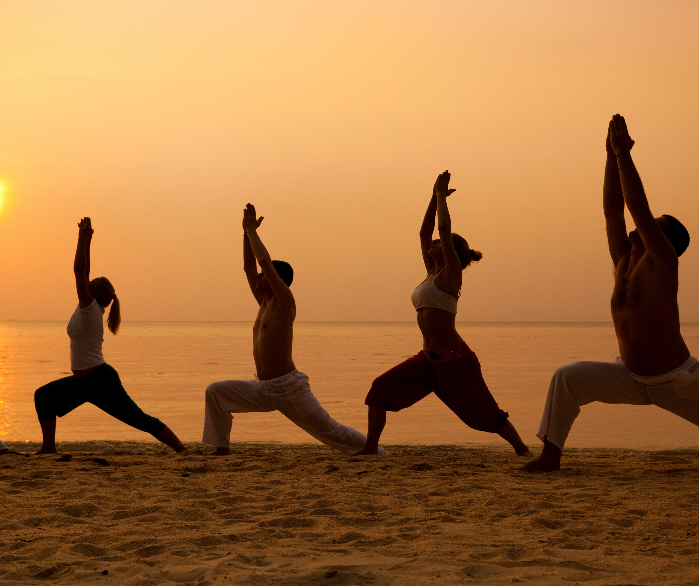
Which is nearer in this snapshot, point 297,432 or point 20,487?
point 20,487

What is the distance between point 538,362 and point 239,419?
47.5ft

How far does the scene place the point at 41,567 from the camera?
3109 mm

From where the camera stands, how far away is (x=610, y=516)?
13.2ft

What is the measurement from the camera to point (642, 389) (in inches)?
209

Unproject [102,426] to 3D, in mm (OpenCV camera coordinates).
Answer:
(-3439, 1867, 9929)

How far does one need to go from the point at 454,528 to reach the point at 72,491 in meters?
2.56

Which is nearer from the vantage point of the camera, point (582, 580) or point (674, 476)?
point (582, 580)

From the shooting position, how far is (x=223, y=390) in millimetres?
6963

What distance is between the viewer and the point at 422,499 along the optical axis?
180 inches

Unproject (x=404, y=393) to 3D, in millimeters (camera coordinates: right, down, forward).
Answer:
(528, 964, 6823)

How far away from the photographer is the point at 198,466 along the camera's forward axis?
591 centimetres

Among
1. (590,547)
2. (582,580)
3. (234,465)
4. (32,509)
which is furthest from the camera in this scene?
(234,465)

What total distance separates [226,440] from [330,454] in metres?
1.03

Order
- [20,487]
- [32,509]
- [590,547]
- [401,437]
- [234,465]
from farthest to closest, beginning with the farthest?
[401,437], [234,465], [20,487], [32,509], [590,547]

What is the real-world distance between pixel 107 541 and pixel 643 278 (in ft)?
12.9

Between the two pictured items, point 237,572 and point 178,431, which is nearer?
point 237,572

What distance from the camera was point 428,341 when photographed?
6843 millimetres

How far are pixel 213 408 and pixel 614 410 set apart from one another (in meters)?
7.40

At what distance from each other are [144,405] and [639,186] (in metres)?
9.27

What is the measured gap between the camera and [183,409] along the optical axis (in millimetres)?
11606

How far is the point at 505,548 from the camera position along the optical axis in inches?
132

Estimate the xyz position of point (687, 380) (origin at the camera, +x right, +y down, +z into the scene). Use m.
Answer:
(2.42, 0.63, 5.09)
